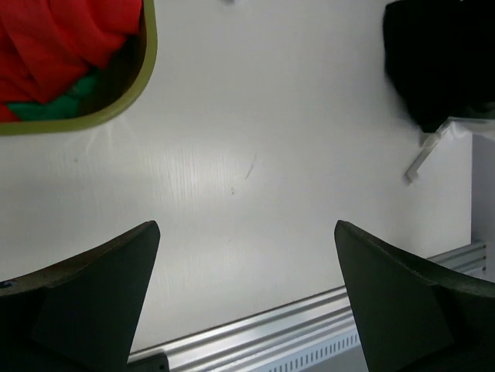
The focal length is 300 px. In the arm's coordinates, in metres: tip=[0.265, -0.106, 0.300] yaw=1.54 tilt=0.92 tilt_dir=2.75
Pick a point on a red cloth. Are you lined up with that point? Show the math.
Red cloth: pixel (52, 39)
Going straight down, the gripper lands at: (156, 194)
Error right in the image ~ -0.099 m
Error up in the image ~ 0.131 m
Image right, in the arm's axes = (cos(yaw), sin(yaw)) = (cos(1.54), sin(1.54)) = (0.031, 1.000)
Image up, in the arm's axes = (-sin(yaw), cos(yaw)) = (-1.000, 0.031)
Move = error right * image right + error up * image up = -0.099 * (0.031, 1.000) + 0.131 * (-1.000, 0.031) = (-0.134, -0.095) m
New position = tip + move = (0.265, -0.106) + (-0.134, -0.095) = (0.131, -0.201) m
Length of the move = sqrt((-0.134)**2 + (-0.095)**2) = 0.164 m
Lined up (within 0.02 m)? 0.164 >= 0.02, so no
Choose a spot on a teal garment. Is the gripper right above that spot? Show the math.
Teal garment: pixel (64, 108)
Going straight down, the gripper lands at: (156, 194)
Error right in the image ~ -0.101 m
Error up in the image ~ 0.096 m
Image right, in the arm's axes = (cos(yaw), sin(yaw)) = (cos(1.54), sin(1.54)) = (0.031, 1.000)
Image up, in the arm's axes = (-sin(yaw), cos(yaw)) = (-1.000, 0.031)
Move = error right * image right + error up * image up = -0.101 * (0.031, 1.000) + 0.096 * (-1.000, 0.031) = (-0.099, -0.098) m
New position = tip + move = (0.265, -0.106) + (-0.099, -0.098) = (0.166, -0.204) m
Length of the move = sqrt((-0.099)**2 + (-0.098)**2) = 0.139 m
Lined up (within 0.02 m)? 0.139 >= 0.02, so no
